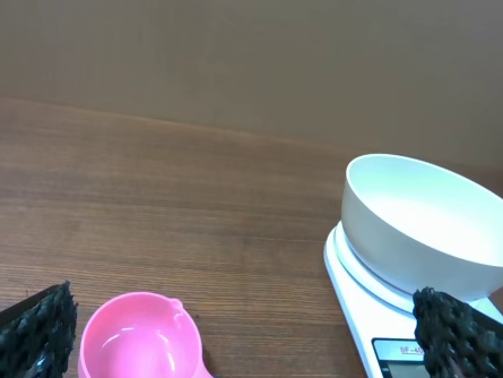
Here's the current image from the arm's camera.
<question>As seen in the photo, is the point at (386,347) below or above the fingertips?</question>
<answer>below</answer>
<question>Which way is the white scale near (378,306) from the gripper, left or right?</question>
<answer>right</answer>
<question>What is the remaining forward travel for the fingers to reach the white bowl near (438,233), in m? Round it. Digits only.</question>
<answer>0.25</answer>
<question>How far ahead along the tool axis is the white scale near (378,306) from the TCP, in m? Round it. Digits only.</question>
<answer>0.16</answer>
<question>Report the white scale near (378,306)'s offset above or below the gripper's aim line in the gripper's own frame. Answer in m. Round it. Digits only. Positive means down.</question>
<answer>0.16</answer>
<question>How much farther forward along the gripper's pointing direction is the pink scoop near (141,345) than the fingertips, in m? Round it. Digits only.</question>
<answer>0.10</answer>
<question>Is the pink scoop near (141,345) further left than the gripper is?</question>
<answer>yes</answer>
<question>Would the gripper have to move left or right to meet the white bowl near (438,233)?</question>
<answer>right</answer>
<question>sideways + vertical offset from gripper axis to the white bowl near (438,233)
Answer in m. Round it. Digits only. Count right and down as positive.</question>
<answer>(0.19, 0.15)</answer>
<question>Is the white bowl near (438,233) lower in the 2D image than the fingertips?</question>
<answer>no</answer>
